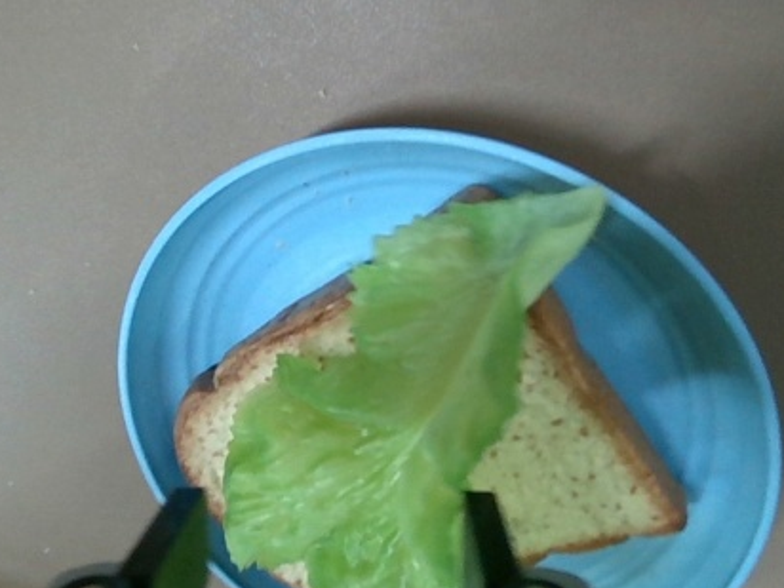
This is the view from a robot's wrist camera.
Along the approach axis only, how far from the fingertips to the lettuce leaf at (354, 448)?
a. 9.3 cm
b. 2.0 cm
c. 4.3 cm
b.
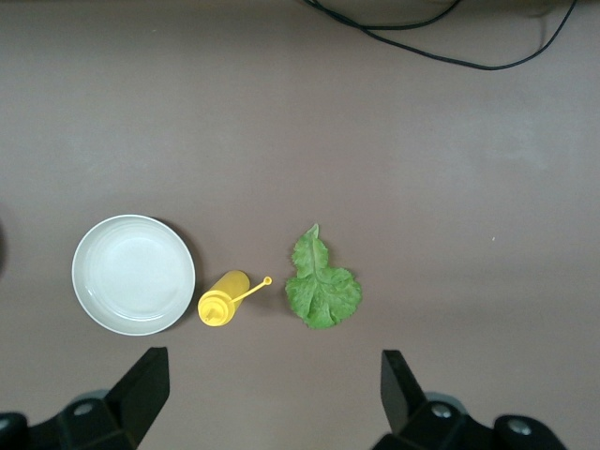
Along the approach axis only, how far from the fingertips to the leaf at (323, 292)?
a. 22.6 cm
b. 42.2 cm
b.
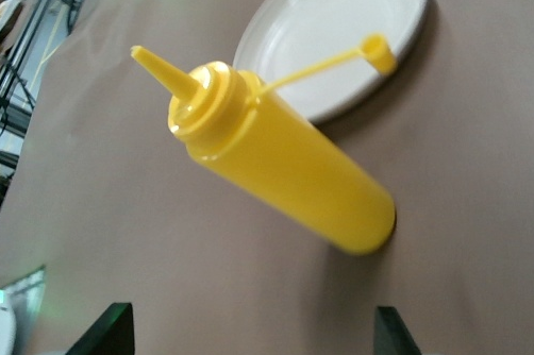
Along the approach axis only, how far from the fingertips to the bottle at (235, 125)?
2.2 cm
